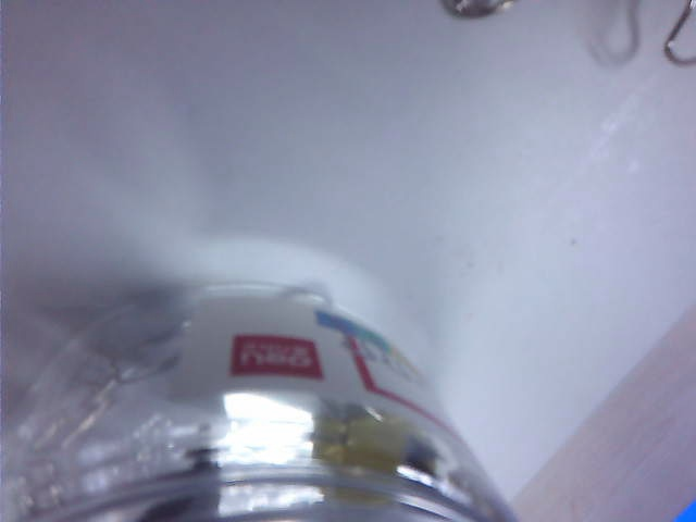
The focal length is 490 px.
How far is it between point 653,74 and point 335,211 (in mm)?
78

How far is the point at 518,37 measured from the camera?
0.103 m

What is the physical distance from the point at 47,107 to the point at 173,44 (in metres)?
0.025

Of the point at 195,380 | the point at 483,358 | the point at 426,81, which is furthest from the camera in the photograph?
the point at 483,358

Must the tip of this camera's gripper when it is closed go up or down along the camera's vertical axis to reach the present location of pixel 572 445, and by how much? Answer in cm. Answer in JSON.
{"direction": "down", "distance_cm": 4.1}

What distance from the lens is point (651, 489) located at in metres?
0.234

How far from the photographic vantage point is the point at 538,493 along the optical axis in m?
0.219

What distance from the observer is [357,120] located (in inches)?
3.97

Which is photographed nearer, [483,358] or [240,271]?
[240,271]

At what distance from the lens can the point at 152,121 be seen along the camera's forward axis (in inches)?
3.66

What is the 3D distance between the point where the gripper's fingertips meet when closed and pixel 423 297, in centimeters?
4.4

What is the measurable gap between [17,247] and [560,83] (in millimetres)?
115

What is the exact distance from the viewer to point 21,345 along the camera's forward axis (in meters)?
0.100

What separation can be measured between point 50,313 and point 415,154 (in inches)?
3.20

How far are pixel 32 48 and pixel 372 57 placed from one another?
0.199 feet

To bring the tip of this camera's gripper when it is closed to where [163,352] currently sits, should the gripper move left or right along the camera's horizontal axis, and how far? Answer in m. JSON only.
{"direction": "left", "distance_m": 0.026}

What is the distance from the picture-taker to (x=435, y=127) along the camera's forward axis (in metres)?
0.105

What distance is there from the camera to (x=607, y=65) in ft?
0.357

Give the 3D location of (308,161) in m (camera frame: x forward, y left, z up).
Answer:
(0.101, 0.010, 0.021)

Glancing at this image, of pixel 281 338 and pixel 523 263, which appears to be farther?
pixel 523 263

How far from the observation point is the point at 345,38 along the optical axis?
96mm

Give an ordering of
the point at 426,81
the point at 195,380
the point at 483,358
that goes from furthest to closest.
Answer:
the point at 483,358
the point at 426,81
the point at 195,380

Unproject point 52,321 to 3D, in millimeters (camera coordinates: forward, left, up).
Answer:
(100, 61, -12)

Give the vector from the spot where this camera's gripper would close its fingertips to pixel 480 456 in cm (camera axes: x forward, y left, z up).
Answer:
(4.0, -4.3, -1.5)

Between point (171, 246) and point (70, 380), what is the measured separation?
0.032 meters

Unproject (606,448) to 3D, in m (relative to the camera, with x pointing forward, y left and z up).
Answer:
(0.220, -0.110, -0.082)

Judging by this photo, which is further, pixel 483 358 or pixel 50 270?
pixel 483 358
